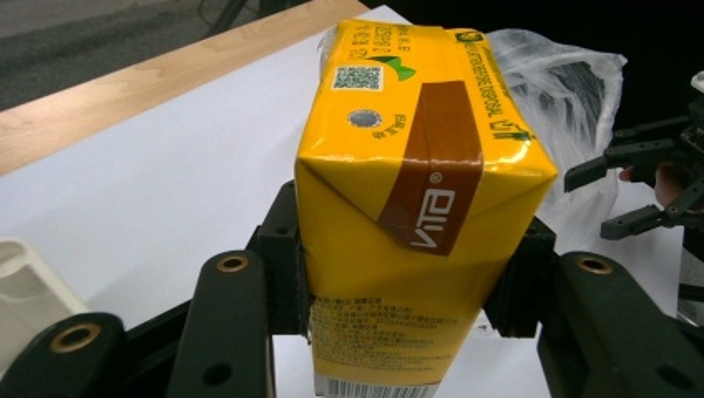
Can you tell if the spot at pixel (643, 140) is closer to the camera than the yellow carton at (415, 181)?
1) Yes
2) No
2
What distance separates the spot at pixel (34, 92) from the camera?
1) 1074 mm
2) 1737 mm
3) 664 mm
1
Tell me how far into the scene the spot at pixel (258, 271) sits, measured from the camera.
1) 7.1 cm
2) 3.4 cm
1
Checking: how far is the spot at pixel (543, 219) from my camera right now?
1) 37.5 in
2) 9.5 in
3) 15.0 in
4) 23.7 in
3
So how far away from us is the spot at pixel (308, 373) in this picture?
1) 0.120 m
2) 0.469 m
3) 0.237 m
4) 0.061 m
3
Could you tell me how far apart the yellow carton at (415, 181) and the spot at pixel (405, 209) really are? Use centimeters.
0.6 cm
